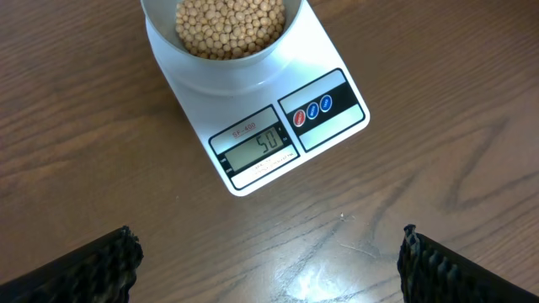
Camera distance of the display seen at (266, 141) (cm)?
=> 25.2 cm
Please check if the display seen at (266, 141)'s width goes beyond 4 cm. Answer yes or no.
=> No
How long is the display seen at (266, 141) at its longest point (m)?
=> 0.051 m
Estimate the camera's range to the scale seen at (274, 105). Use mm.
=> 251 mm
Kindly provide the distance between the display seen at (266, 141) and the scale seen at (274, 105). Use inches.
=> 1.3 in
